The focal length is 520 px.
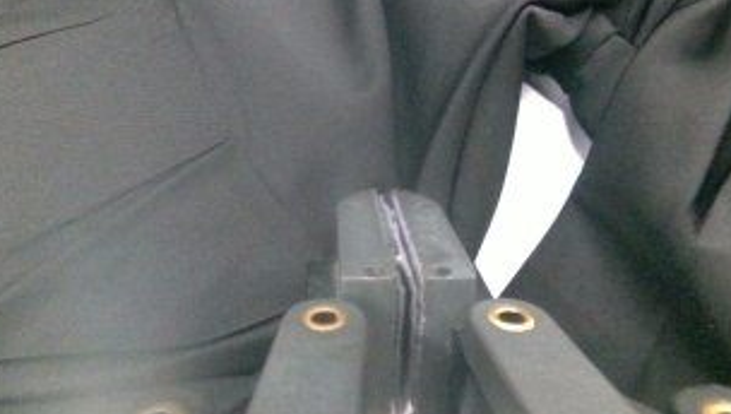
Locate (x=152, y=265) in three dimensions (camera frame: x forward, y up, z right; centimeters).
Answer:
(11.4, -1.3, -4.7)

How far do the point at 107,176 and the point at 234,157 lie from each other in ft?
0.104

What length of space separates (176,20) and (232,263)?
0.084 m

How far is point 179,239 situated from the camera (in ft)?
0.386

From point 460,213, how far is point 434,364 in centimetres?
4.2

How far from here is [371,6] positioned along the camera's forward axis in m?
0.146

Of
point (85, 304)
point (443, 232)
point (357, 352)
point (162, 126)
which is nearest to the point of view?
point (357, 352)

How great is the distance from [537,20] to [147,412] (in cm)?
11.6

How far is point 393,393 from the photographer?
0.264 feet

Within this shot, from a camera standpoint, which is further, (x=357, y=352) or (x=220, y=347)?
(x=220, y=347)

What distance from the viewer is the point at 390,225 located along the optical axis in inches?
3.52

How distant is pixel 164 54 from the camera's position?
0.148 metres

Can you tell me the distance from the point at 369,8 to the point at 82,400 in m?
0.118

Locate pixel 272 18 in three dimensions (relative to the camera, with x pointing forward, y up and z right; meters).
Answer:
(0.148, 0.054, -0.027)

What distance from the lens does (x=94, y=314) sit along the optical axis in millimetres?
107

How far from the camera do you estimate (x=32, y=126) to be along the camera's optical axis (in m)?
0.138

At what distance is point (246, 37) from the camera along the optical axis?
0.479 feet

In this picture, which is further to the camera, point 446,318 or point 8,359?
point 8,359

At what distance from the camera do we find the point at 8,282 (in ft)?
0.362

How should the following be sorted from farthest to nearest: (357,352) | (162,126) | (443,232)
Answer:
1. (162,126)
2. (443,232)
3. (357,352)

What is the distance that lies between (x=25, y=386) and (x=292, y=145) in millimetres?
76

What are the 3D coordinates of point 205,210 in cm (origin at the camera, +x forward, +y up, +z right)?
(12.2, -0.1, -3.8)

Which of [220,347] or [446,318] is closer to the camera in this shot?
[446,318]
